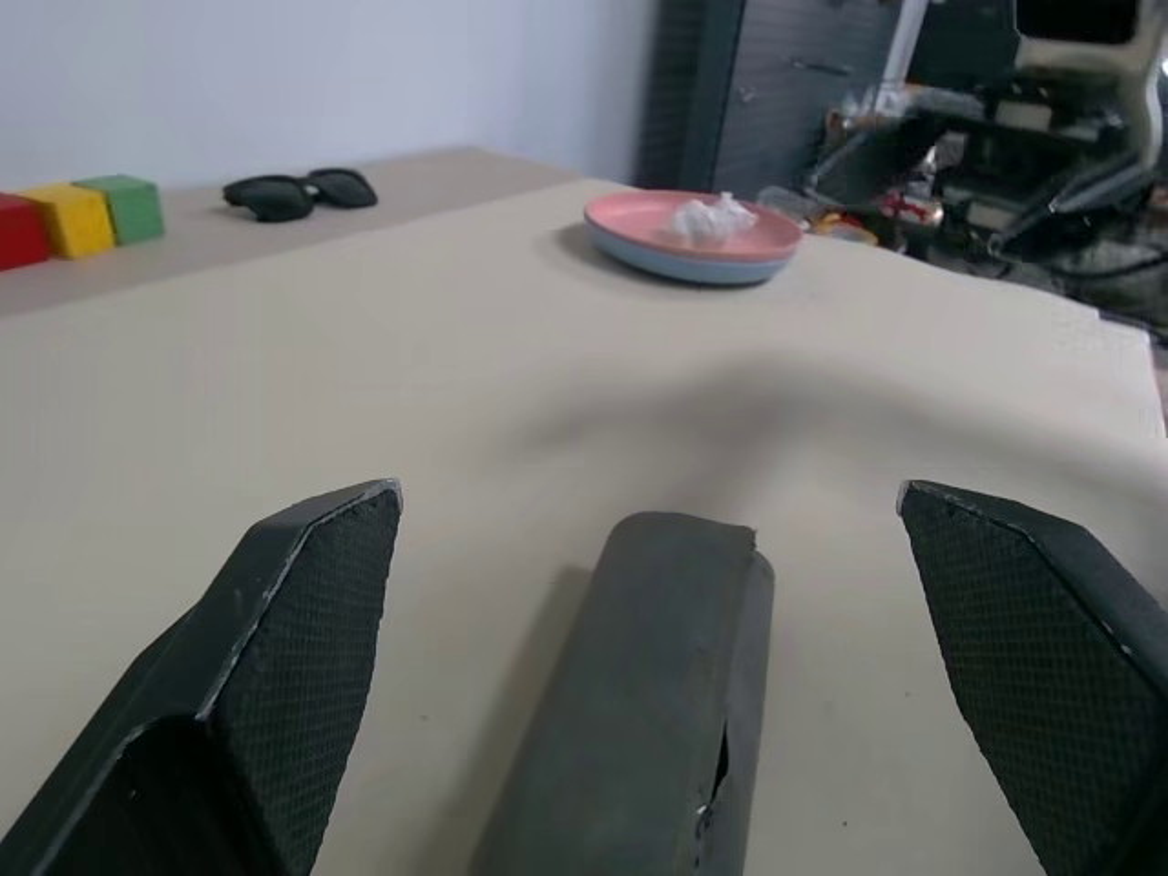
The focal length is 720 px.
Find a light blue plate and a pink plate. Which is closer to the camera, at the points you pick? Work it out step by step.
Light blue plate: pixel (707, 272), depth: about 57.1 cm
Pink plate: pixel (639, 218), depth: about 69.3 cm
Compare the depths: 57.1 < 69.3
Closer to the camera: light blue plate
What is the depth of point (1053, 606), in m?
0.069
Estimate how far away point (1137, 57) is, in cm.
22.9
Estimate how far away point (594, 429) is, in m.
0.356
